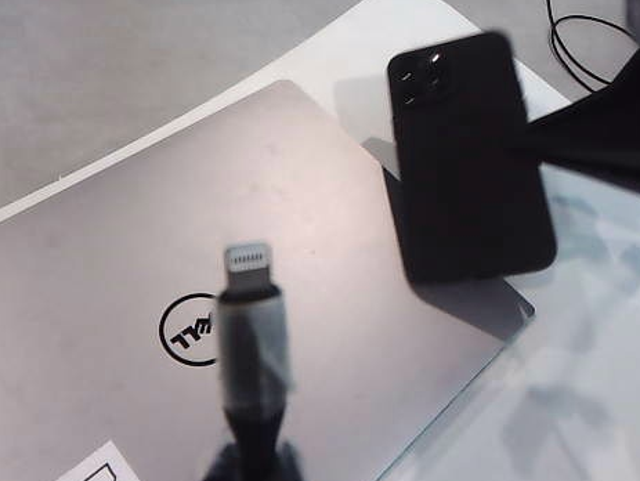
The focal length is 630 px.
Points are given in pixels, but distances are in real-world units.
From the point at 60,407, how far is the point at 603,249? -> About 35.0cm
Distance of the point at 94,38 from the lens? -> About 137.5cm
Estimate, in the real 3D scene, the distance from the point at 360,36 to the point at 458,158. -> About 17.6cm
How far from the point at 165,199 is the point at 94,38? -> About 117.1cm
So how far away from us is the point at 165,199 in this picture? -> About 36.3cm
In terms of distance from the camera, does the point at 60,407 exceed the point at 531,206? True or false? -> False
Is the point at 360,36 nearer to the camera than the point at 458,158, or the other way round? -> The point at 458,158
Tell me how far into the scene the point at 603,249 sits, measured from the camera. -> About 43.2cm
